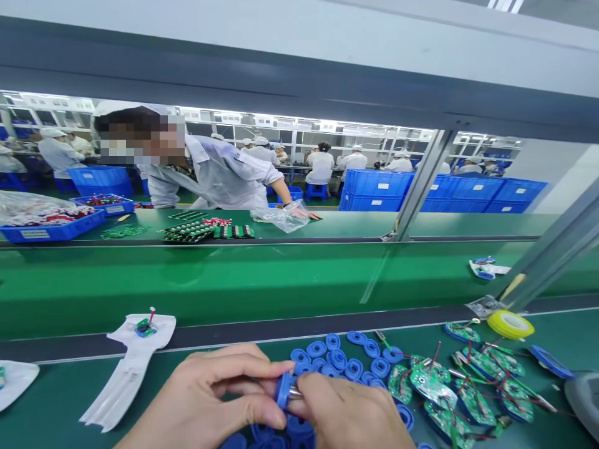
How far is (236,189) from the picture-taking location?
3.358 ft

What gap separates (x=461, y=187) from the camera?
6.868 feet

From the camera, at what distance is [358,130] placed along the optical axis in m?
4.053

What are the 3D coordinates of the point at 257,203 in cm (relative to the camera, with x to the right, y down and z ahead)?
(-25.3, -17.1, 118.2)

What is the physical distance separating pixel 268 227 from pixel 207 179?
1.399 ft

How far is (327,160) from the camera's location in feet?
10.222

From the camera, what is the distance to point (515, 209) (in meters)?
2.595

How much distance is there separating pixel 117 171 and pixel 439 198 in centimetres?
456.6

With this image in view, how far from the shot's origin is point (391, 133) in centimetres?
372.0

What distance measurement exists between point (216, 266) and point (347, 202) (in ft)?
5.134

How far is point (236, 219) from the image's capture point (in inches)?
31.83

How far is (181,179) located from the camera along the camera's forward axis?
36.42 inches

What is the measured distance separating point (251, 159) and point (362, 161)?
2.919m

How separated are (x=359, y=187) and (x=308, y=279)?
53.79 inches

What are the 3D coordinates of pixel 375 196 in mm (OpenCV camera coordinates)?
(769, -374, 1949)

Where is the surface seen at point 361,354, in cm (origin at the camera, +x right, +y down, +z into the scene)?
(9.4, 26.0, 29.3)

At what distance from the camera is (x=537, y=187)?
7.659 feet
